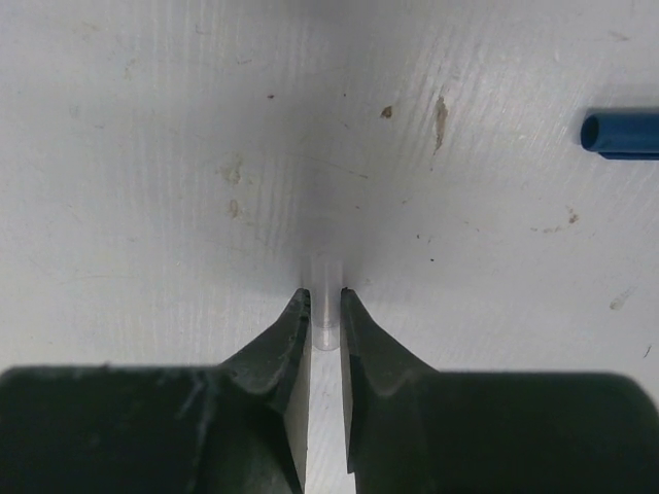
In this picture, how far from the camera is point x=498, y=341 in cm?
16.0
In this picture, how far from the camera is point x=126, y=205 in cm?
14.0
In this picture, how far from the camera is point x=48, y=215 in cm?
14.4
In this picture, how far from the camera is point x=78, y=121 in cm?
12.7
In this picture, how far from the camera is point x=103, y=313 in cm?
16.5
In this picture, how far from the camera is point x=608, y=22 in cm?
10.6
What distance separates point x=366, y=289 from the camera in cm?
15.2
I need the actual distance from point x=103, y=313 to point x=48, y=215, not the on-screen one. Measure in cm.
4.5
